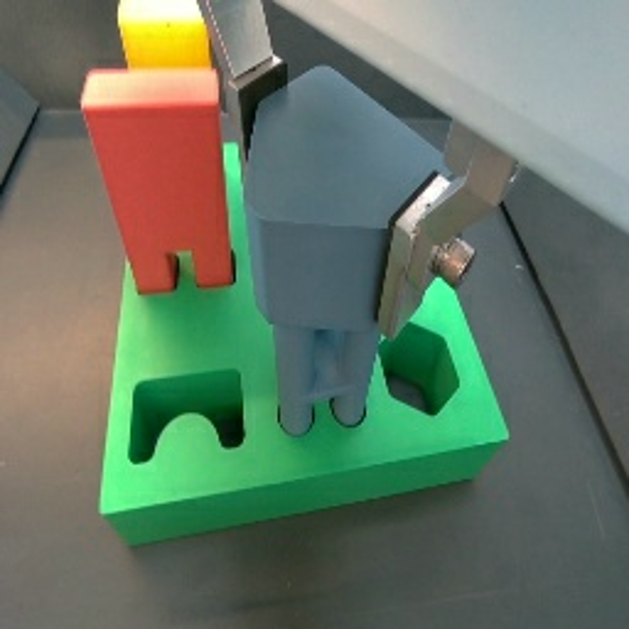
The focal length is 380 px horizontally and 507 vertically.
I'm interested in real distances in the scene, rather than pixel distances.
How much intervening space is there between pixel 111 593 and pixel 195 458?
8.0 cm

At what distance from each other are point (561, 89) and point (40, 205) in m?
0.41

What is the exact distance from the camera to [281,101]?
0.15 metres

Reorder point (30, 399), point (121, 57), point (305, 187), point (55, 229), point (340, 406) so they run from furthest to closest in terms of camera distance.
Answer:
point (121, 57), point (55, 229), point (30, 399), point (340, 406), point (305, 187)

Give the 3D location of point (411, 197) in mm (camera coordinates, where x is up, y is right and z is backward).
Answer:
(28, 33, -120)

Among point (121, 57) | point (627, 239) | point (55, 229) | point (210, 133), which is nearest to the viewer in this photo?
point (210, 133)

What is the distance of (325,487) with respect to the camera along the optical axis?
22.1 centimetres

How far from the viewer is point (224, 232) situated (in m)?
0.23

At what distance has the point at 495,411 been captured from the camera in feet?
0.77

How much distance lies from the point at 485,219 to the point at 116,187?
344mm

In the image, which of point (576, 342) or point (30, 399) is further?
point (576, 342)

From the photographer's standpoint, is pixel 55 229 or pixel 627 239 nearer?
pixel 627 239

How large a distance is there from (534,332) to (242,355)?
25.5cm

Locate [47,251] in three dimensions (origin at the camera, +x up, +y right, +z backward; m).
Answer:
(0.040, -0.223, -0.326)

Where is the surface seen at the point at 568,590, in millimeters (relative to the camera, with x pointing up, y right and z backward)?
(-129, 163, -237)

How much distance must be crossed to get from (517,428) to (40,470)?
33.2 cm

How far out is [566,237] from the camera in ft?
1.13

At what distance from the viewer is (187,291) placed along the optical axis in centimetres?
25.7

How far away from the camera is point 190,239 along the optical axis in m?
0.23

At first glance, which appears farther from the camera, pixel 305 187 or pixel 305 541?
pixel 305 541

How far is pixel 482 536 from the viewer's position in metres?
0.25

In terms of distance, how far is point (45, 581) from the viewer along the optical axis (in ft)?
0.71

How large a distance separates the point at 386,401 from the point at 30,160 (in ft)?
1.26
